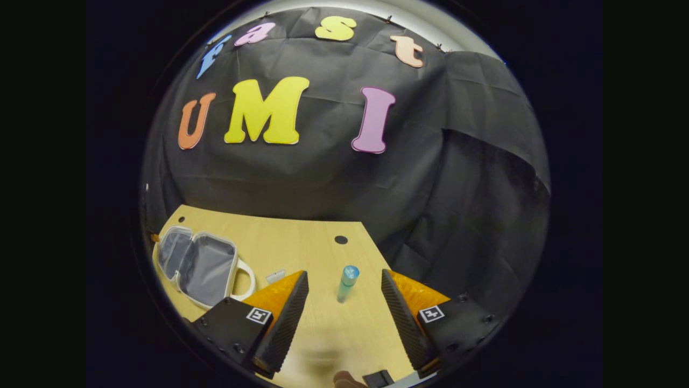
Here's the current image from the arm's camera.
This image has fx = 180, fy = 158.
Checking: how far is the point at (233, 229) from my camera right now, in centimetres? About 54.7 centimetres from the camera.
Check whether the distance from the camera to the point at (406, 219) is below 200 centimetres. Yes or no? yes
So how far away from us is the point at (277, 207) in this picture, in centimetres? The depth is 69.3 centimetres.
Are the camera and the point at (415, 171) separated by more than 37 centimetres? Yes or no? yes
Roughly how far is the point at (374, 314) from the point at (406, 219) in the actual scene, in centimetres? My estimate is 67.4 centimetres.
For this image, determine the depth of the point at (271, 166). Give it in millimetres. Approximately 604 millimetres.
